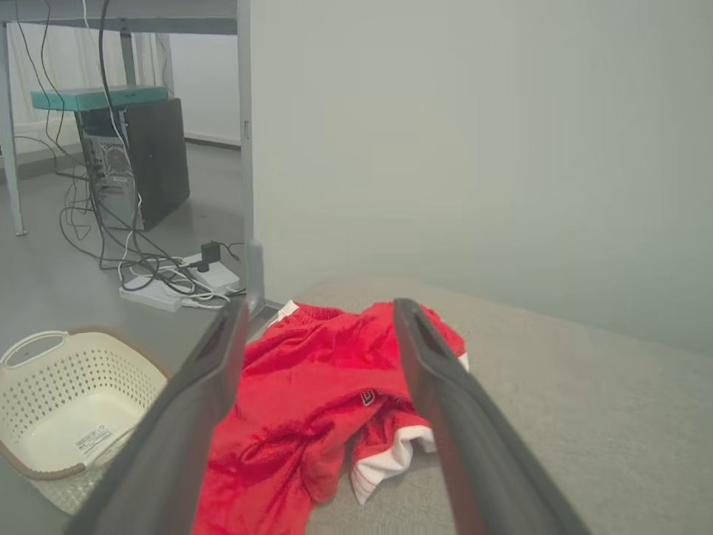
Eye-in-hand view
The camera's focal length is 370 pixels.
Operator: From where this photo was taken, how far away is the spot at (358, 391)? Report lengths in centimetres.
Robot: 23.1 centimetres.
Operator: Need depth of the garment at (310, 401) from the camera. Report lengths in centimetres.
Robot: 23.2 centimetres.
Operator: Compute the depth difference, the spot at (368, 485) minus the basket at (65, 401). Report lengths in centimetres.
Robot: -42.6 centimetres.
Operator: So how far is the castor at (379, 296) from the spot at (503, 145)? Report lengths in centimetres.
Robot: I don't see a castor.
